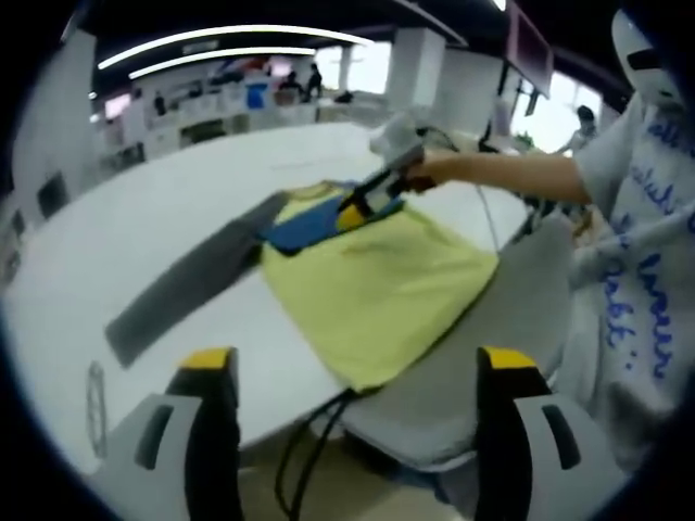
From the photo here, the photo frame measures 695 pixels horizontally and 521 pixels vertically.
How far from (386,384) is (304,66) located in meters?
5.864

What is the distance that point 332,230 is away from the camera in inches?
16.03

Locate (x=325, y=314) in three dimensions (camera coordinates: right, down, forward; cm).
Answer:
(-3.8, 7.4, 28.0)

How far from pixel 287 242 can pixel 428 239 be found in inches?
10.24

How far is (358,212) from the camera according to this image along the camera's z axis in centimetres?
35.0

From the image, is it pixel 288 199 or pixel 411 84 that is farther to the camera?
pixel 411 84

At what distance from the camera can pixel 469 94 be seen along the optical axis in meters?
3.268

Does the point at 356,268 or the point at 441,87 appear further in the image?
the point at 441,87

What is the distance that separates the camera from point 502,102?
78.5 cm

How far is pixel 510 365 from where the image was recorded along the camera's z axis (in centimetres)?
7.8

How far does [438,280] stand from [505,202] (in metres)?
0.562

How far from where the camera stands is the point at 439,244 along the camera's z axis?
0.422 metres

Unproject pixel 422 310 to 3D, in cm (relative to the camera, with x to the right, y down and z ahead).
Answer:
(9.2, 7.7, 30.2)

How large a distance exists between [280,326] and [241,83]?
6080 mm

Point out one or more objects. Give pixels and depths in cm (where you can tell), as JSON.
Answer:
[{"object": "grey chair", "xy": [440, 393]}, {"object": "black cable", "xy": [312, 458]}, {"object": "yellow shirt", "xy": [375, 288], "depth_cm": 32.3}, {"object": "white table", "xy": [141, 216]}]

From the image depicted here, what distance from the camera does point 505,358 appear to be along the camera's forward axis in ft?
0.277

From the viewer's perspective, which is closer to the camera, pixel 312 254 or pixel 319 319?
pixel 319 319

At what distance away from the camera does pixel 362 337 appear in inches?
10.30
